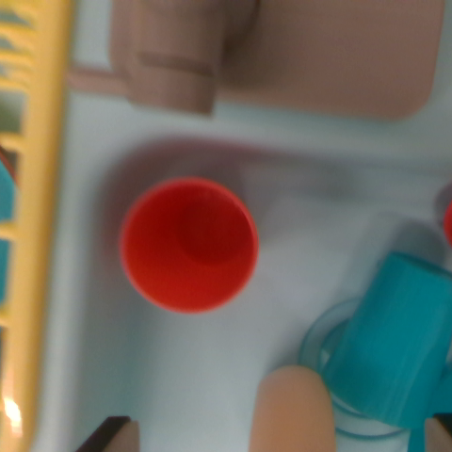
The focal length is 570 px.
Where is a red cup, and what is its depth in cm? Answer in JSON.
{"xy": [188, 235], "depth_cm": 22.2}
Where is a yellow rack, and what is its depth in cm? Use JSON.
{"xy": [31, 60], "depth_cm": 15.2}
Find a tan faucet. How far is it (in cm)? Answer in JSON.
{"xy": [168, 42], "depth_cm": 10.8}
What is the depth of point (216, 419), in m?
0.23
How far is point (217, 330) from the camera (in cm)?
22.9
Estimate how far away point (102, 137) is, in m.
0.16
